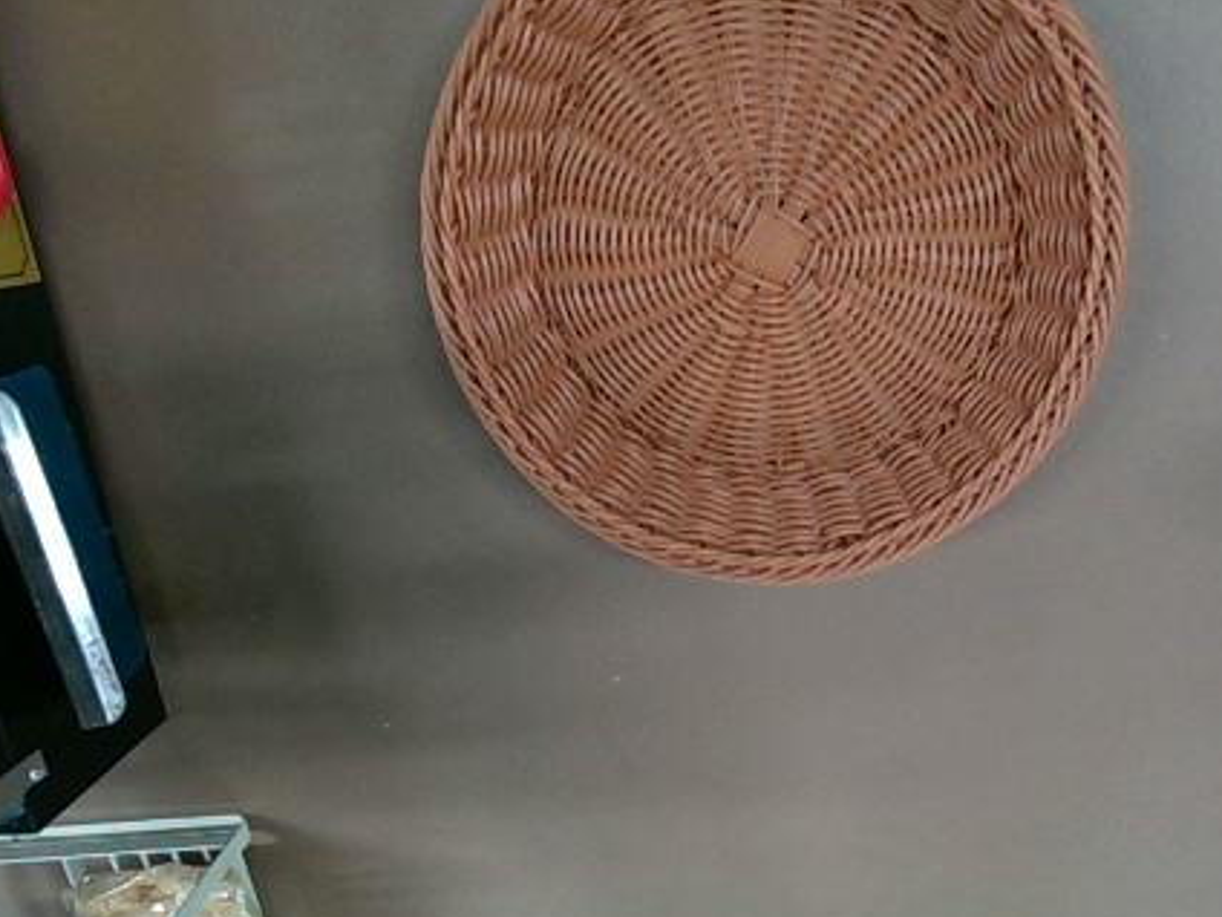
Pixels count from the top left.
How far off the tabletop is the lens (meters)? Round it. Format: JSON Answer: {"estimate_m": 0.54}
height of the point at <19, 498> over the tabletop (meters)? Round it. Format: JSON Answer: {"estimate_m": 0.11}
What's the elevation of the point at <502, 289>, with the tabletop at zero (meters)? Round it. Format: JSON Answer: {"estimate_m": 0.03}
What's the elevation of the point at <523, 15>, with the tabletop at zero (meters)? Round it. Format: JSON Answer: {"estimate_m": 0.05}
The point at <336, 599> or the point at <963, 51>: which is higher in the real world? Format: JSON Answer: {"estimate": "point at <963, 51>"}
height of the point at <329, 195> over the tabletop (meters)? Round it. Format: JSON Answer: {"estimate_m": 0.00}
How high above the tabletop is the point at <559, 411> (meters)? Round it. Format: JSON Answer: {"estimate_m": 0.03}
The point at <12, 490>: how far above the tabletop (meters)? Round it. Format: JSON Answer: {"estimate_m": 0.11}
